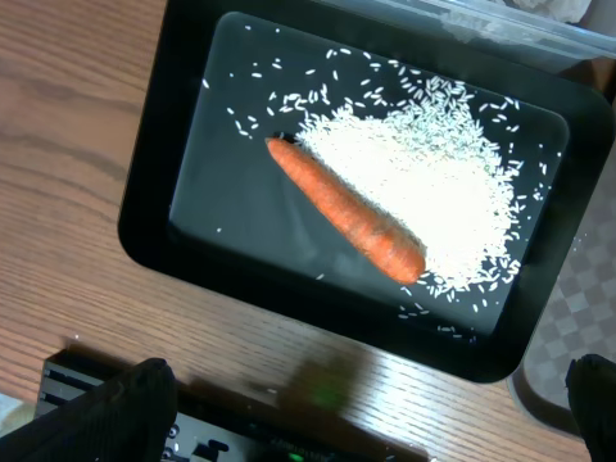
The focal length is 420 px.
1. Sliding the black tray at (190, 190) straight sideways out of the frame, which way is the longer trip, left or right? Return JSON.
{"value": "right"}
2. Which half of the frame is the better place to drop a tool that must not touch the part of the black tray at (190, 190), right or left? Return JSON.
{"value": "right"}
